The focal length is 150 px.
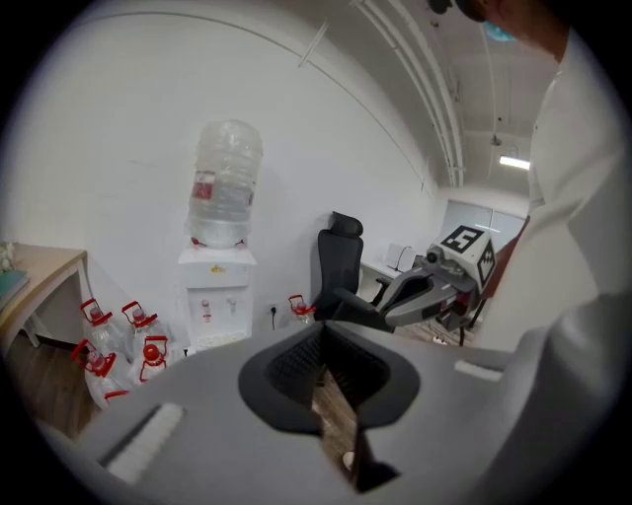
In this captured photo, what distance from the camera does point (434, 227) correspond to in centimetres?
311.2

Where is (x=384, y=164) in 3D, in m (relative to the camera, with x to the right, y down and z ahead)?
(0.714, -0.938, 1.391)

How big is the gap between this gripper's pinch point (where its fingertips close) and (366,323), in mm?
1056

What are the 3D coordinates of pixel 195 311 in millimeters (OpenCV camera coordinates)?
(-494, 241, 474)

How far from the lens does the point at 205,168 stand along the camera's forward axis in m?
0.402

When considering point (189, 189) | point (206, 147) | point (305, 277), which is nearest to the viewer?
point (206, 147)

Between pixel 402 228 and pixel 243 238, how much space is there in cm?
208.2

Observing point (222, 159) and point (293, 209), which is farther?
point (293, 209)

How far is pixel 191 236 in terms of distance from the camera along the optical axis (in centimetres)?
48.1

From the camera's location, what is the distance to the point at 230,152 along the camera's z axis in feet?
1.378

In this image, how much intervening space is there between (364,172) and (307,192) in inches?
26.09

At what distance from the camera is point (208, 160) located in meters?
0.395

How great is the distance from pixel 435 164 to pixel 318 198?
3.464 metres

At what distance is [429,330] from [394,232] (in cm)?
145.9

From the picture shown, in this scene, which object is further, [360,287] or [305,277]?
[360,287]

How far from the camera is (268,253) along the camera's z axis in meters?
0.906

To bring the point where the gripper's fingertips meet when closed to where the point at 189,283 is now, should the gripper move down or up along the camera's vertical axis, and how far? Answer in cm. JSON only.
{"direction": "down", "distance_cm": 6.3}

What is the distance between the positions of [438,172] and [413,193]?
1.953m

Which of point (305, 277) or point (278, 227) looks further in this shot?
point (305, 277)

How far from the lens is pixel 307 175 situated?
912 millimetres

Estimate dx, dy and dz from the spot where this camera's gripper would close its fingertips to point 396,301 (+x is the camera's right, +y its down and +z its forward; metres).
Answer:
(0.104, 0.018, 0.083)

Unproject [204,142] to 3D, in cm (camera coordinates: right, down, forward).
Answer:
(-39.0, -37.6, 37.1)

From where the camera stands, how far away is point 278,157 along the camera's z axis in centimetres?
76.7

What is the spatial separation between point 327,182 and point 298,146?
1.060 ft

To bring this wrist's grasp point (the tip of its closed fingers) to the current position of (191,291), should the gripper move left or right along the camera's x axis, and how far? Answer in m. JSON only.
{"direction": "left", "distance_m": 0.478}

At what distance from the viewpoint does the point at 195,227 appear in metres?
0.463

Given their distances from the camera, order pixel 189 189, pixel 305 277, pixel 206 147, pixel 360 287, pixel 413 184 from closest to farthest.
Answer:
pixel 206 147
pixel 189 189
pixel 305 277
pixel 360 287
pixel 413 184
